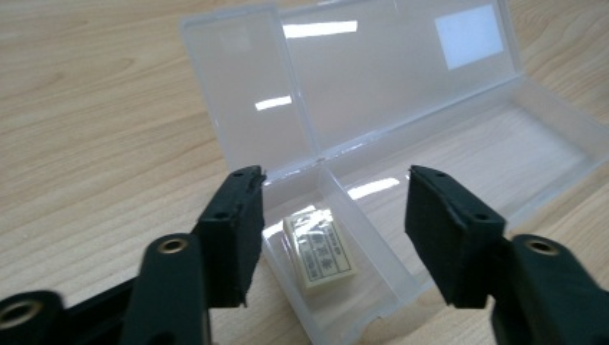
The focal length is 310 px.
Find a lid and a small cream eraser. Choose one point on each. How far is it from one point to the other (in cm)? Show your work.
Lid: at (321, 75), depth ≈ 15.1 cm
Small cream eraser: at (322, 258), depth ≈ 13.9 cm
Gap across the image ≈ 8.5 cm
Depth gap = 15.1 - 13.9 = 1.2 cm
Total distance = √(gap across the image² + depth gap²) = √(8.5² + 1.2²) = 8.6 cm
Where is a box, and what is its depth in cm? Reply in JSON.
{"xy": [362, 88], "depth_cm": 16.3}
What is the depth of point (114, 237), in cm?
13.8
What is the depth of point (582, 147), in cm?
20.4
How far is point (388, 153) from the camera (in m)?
0.18
